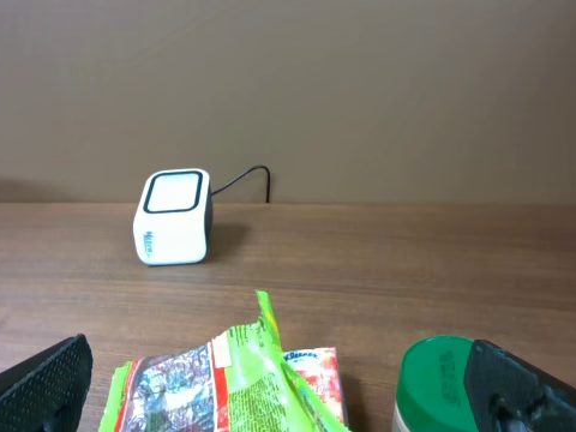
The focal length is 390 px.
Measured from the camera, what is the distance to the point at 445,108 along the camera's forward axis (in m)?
0.55

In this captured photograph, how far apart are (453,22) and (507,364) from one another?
524 millimetres

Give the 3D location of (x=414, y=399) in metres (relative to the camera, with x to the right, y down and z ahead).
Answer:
(0.066, 0.095, 0.203)

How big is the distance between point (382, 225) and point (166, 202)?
0.30 m

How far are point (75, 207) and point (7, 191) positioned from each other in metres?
0.15

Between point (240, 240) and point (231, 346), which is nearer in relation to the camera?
point (231, 346)

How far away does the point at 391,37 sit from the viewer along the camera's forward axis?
1.678 ft

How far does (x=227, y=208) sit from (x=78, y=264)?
0.23m

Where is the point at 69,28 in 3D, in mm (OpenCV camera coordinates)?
(-323, -277, 559)

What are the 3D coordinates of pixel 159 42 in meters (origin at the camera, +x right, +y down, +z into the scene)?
(-0.186, -0.250, 0.553)

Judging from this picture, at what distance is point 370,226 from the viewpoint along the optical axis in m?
0.55

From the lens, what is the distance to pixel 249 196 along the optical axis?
0.65 metres

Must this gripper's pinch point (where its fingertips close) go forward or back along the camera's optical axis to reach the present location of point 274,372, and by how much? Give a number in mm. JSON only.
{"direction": "forward", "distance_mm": 168}

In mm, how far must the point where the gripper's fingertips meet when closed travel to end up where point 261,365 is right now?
191

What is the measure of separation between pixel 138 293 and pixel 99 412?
155mm

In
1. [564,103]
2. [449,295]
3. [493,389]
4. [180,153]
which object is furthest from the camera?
[180,153]

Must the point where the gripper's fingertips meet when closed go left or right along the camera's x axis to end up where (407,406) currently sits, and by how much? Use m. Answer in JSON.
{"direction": "right", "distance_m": 0.066}

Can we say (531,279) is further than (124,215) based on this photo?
No

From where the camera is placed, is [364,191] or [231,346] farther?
[364,191]

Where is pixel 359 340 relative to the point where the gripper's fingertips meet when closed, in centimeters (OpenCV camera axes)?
(6.7, 7.9, 26.1)

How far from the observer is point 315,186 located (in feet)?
2.06

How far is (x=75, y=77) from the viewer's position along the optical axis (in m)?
0.59

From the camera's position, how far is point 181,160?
636 millimetres

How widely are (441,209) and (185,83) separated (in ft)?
1.40

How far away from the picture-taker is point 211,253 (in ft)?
1.68

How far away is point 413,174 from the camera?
1.957ft

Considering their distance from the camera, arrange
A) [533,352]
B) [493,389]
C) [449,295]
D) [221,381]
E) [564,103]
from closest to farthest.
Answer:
1. [493,389]
2. [221,381]
3. [533,352]
4. [449,295]
5. [564,103]
